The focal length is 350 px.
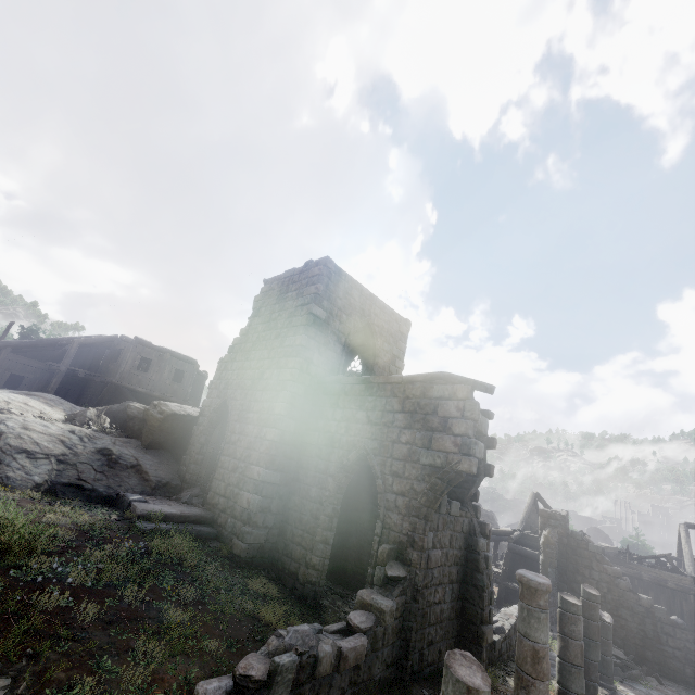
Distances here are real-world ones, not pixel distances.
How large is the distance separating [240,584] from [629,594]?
1893 centimetres

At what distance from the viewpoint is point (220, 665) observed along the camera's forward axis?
562 centimetres

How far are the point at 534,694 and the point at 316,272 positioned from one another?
482 inches

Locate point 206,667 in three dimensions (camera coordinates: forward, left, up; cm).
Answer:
(546, 221, -502)

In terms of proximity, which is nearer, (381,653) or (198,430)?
(381,653)

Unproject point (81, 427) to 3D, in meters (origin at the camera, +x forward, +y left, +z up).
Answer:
(13.98, 10.68, -3.21)

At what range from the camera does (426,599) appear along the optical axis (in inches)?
324

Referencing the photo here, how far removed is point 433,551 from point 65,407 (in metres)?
16.8

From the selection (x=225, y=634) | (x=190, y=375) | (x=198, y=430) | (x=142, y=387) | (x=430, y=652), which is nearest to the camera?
(x=225, y=634)

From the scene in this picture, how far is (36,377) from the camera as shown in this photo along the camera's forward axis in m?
22.0

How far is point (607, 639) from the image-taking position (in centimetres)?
1286

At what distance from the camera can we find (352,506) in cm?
1332

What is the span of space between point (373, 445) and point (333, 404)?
2254mm

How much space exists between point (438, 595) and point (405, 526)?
7.13ft

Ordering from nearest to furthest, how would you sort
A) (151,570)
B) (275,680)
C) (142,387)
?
(275,680)
(151,570)
(142,387)

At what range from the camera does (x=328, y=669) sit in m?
5.51

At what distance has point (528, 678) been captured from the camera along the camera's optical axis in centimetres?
593

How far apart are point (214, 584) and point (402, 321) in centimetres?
1237

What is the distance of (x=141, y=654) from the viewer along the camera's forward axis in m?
5.15

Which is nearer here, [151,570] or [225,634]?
[225,634]

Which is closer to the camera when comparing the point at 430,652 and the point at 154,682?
the point at 154,682

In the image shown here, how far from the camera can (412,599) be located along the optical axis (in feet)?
25.0

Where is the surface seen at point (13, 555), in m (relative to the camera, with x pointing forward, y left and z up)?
(5.97, 5.74, -3.57)
